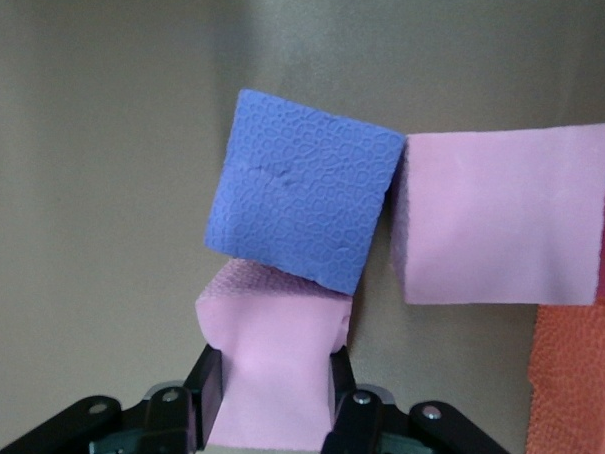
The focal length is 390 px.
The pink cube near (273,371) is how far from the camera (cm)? Depth: 14.1 centimetres.
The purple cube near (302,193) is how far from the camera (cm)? Depth: 13.6 centimetres.
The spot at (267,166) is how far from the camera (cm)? Depth: 13.6 centimetres.
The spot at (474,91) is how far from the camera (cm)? Depth: 17.7 centimetres.
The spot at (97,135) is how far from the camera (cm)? Depth: 20.4 centimetres.
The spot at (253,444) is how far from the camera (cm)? Depth: 14.7 centimetres.
